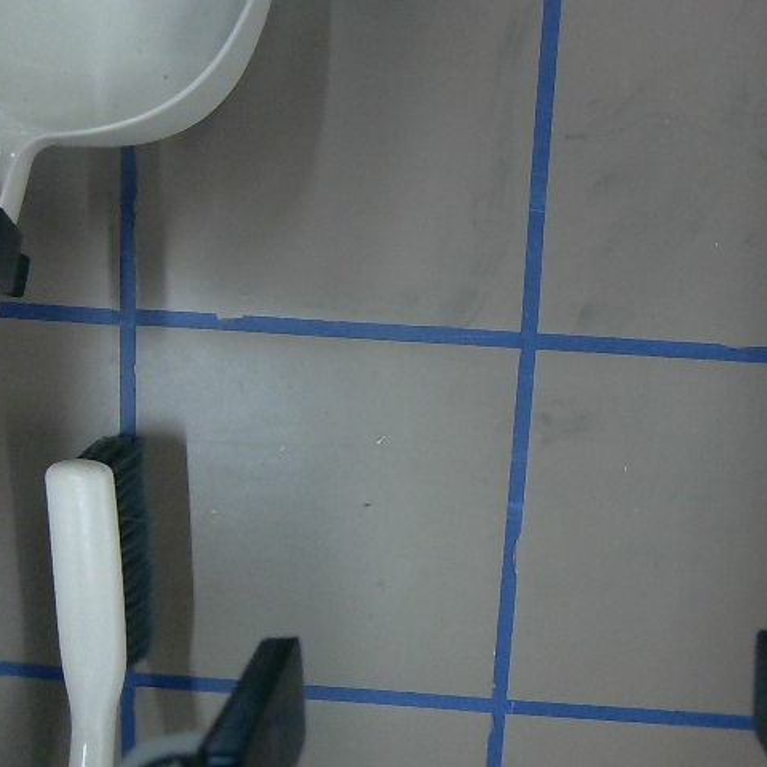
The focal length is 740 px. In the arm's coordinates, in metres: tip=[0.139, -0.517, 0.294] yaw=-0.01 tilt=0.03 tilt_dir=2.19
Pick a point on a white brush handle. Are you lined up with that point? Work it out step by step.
White brush handle: at (79, 486)
Spot straight below the gripper: (504, 440)
Offset right in the picture ≈ -0.239 m
Offset up in the picture ≈ -0.013 m
Picture right, in the arm's axes = (cos(yaw), sin(yaw)) = (cos(-0.01), sin(-0.01)) = (1.000, -0.010)
Picture up, in the arm's axes = (-sin(yaw), cos(yaw)) = (0.010, 1.000)
Move = offset right · picture right + offset up · picture up = -0.239 · (1.000, -0.010) + (-0.013) · (0.010, 1.000) = (-0.239, -0.011) m
Target = tip + move = (0.139, -0.517) + (-0.239, -0.011) = (-0.100, -0.528) m
Length of the move = √((-0.239)² + (-0.011)²) = 0.239 m
Lined up (within 0.02 m)? 0.239 ≥ 0.02, so no
